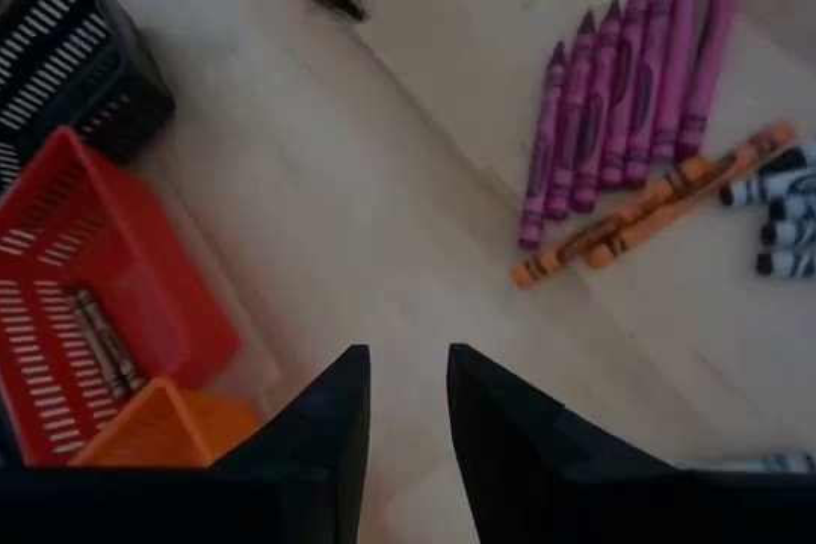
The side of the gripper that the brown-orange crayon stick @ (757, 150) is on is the right.
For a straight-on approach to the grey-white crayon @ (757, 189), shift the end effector 134mm to the right and 22mm up.
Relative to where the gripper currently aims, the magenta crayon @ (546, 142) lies 68mm to the right and 35mm up.
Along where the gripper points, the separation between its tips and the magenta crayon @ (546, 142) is 121mm.
